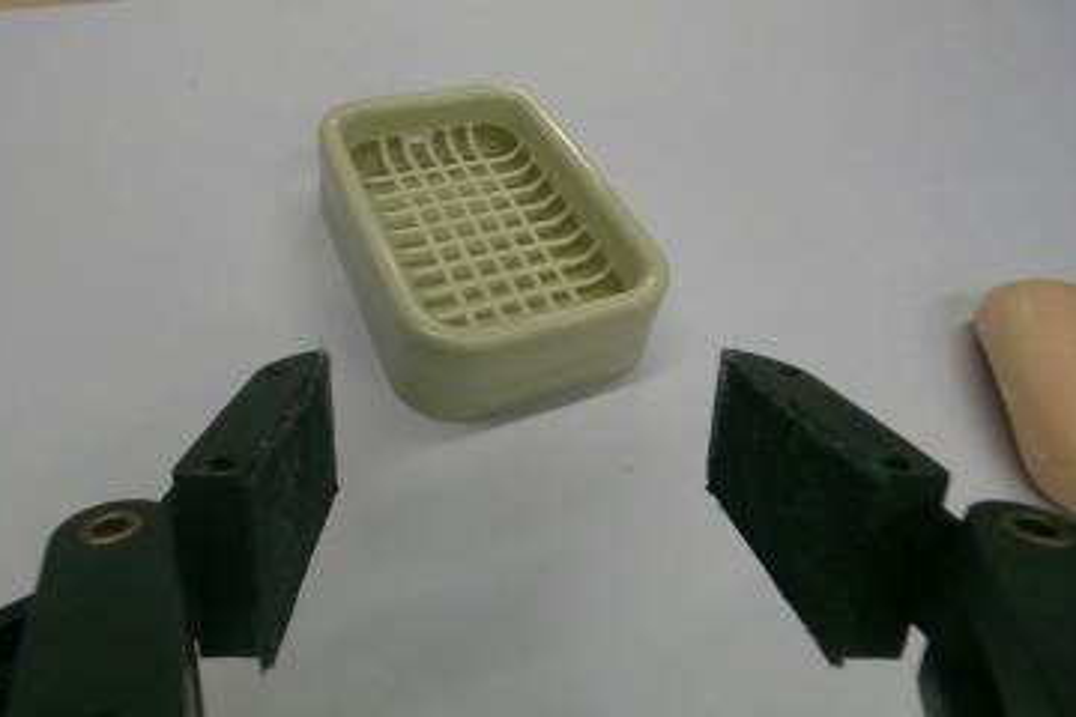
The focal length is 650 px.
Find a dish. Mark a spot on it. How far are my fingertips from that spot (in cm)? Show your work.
Where the fingertips would meet: at (513, 395), depth ≈ 11.2 cm
Dish: at (488, 264), depth ≈ 21.1 cm
Forward = object depth - fingertip depth = 21.1 - 11.2 = 9.9 cm
Right of the fingertips ≈ 0.1 cm
Down from the fingertips ≈ -3.7 cm
Total distance = sqrt(forward^2 + right^2 + down^2) = sqrt(9.9^2 + 0.1^2 + (-3.7)^2) = 10.6 cm
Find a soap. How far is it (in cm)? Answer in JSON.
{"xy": [1044, 383], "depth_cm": 18.9}
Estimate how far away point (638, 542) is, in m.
0.17
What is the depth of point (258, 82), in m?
0.29
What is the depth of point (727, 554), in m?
0.17
